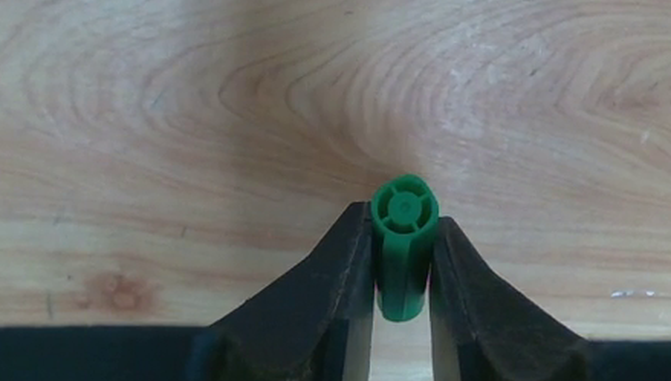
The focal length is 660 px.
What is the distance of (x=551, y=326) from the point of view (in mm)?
84

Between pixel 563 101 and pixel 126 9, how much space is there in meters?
0.096

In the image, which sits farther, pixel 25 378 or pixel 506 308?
pixel 506 308

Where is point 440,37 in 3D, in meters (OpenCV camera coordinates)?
(0.023, -0.033, 0.139)

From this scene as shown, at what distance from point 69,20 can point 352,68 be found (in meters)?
0.056

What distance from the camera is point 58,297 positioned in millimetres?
158

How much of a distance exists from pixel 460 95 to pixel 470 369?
90 millimetres

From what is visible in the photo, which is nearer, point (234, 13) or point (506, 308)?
point (506, 308)

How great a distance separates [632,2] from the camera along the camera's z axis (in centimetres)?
13.9

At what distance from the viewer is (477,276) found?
0.101 meters

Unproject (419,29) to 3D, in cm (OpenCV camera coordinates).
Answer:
(1.8, -3.4, 13.8)

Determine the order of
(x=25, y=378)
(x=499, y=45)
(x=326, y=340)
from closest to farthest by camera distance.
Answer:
1. (x=25, y=378)
2. (x=326, y=340)
3. (x=499, y=45)

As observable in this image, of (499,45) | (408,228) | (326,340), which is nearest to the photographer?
(326,340)

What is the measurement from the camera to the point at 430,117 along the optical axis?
0.481 ft

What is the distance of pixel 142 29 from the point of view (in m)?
0.134

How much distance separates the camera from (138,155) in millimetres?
145

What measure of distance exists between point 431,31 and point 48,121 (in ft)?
0.267

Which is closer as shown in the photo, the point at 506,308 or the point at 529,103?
the point at 506,308

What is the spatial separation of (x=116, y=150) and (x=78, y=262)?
29mm

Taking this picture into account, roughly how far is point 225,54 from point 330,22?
0.023 metres

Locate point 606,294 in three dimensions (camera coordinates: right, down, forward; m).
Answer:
(0.073, 0.028, 0.172)

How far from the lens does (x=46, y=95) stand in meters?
0.138

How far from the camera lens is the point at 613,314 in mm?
176
